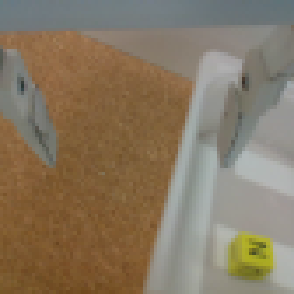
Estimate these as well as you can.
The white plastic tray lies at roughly 42.9 cm from the camera.
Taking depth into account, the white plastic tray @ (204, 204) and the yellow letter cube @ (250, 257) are 8.3 cm apart.
